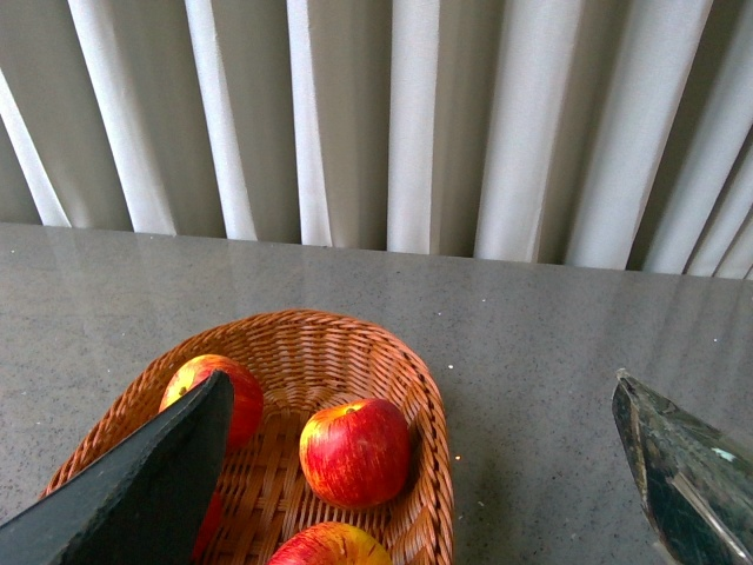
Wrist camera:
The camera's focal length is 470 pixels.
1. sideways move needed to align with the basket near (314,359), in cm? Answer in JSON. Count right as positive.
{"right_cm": -6.5}
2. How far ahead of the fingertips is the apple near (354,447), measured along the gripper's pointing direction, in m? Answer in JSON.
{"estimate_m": 0.121}
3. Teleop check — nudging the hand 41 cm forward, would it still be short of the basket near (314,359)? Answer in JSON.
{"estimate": false}
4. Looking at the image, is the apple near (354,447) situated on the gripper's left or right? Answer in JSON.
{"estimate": "left"}
